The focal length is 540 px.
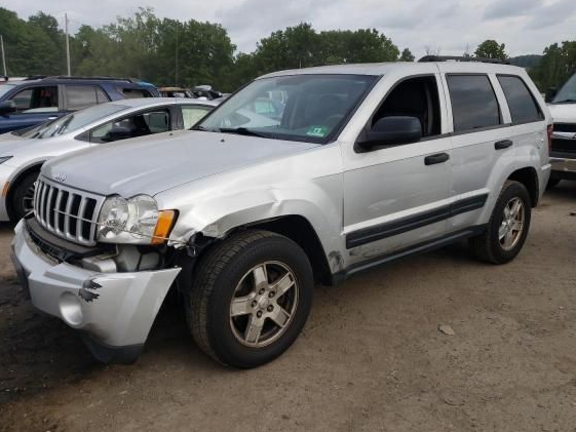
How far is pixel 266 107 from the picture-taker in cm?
412

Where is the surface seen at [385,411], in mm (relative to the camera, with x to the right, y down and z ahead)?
(498, 1002, 2779)

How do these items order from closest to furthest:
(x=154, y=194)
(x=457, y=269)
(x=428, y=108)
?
(x=154, y=194) < (x=428, y=108) < (x=457, y=269)

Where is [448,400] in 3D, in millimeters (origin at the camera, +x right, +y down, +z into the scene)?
(844, 975, 2878)

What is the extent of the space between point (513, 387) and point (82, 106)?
735cm

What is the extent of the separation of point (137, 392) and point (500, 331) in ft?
7.83

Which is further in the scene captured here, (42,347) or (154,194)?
(42,347)

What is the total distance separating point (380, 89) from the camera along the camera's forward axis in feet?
12.1

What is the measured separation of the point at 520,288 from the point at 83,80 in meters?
6.98

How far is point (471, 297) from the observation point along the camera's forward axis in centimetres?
429

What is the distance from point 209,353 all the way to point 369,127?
1727mm

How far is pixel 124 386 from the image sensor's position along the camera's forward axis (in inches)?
118

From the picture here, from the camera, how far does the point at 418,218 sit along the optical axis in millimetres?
3906

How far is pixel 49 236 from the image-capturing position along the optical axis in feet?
10.2

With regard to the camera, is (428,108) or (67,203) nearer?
(67,203)

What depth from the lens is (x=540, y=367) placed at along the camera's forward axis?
10.6 feet

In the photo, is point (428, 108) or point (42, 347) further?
point (428, 108)

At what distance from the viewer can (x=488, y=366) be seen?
10.6ft

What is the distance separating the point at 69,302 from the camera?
268 cm

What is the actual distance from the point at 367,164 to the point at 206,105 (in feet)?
13.2

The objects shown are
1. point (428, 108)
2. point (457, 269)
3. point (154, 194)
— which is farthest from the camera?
point (457, 269)

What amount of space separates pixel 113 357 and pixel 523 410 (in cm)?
211

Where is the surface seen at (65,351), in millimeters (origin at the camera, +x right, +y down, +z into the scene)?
(-1389, 845, 3337)
